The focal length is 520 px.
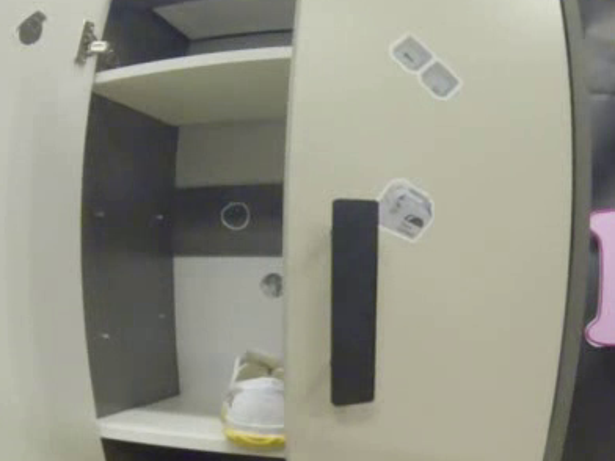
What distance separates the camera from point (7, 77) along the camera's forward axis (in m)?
0.363

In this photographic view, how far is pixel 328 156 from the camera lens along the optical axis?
377 millimetres

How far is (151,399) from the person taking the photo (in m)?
0.661

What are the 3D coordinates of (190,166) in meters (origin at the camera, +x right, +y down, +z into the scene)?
(-0.184, -0.120, 0.786)

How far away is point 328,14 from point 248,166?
407mm

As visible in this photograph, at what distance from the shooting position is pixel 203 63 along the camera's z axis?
502 mm

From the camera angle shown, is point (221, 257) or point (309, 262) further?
point (221, 257)

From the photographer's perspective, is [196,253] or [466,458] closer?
[466,458]

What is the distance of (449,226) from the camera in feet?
1.266

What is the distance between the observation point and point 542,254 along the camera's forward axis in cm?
39.2

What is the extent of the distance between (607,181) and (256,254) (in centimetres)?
70.1

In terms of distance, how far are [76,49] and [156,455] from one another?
589mm

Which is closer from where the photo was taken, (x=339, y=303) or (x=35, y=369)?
(x=339, y=303)

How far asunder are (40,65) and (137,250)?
33.1 centimetres

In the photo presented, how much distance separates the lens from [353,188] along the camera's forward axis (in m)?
0.378

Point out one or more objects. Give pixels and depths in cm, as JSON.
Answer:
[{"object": "dark handle", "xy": [352, 303], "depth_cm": 34.9}, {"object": "white shoe", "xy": [259, 405], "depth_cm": 45.8}]

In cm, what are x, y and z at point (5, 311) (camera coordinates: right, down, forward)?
(-26.4, 6.1, 37.7)

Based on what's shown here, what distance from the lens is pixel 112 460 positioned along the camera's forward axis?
1.668ft
